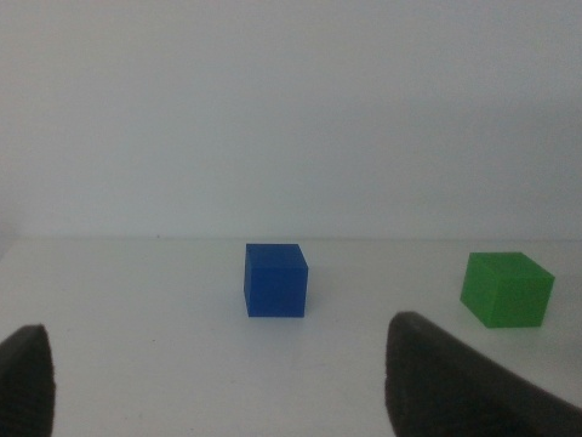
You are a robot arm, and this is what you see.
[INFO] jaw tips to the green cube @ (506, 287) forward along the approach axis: 31.1 cm
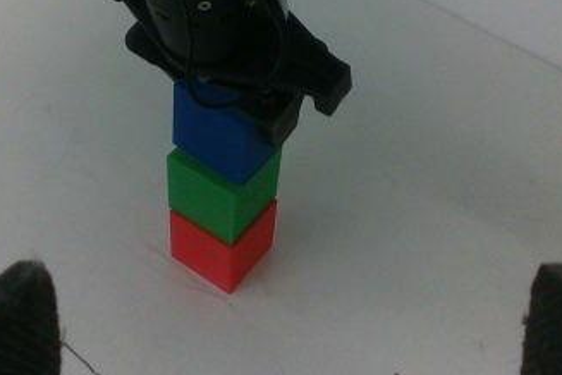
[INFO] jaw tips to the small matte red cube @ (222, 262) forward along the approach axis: 32.8 cm
